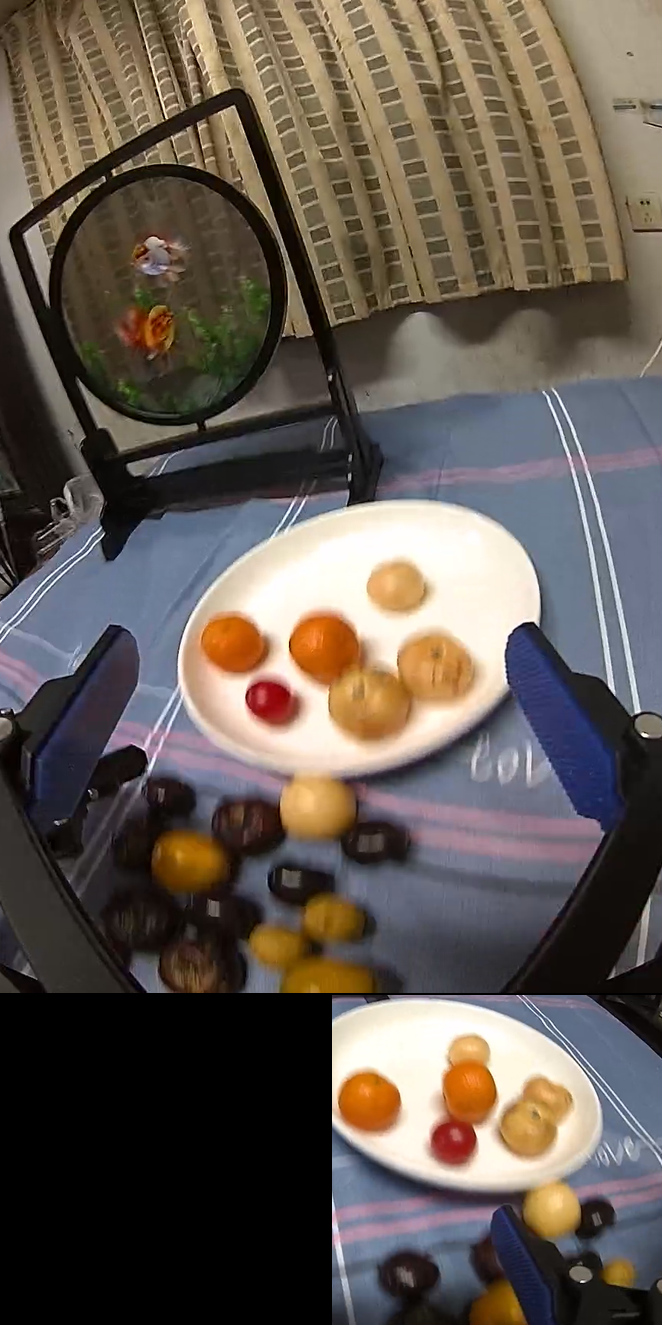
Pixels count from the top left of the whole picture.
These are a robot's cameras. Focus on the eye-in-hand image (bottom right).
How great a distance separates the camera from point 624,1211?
0.252m

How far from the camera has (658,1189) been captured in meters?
0.278

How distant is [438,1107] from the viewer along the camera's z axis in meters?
0.257

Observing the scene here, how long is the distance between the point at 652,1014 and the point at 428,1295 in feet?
3.964

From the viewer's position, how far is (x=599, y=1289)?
0.080m

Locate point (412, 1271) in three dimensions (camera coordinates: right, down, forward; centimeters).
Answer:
(-3.9, 5.7, 15.3)

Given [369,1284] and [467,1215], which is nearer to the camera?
[369,1284]

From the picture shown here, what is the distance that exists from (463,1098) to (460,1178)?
70 millimetres

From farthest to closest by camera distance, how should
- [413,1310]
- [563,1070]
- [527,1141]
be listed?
1. [563,1070]
2. [527,1141]
3. [413,1310]

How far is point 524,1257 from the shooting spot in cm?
9.7

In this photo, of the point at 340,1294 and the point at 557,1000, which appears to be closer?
the point at 340,1294

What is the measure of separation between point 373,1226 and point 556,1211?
0.111 m

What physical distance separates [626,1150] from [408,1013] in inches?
10.40

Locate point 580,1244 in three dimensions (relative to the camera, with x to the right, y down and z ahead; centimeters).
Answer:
(6.1, 5.9, 22.0)

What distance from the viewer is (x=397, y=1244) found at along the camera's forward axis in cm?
17.8

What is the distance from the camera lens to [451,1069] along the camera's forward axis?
0.230 meters

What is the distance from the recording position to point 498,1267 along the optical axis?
0.176m
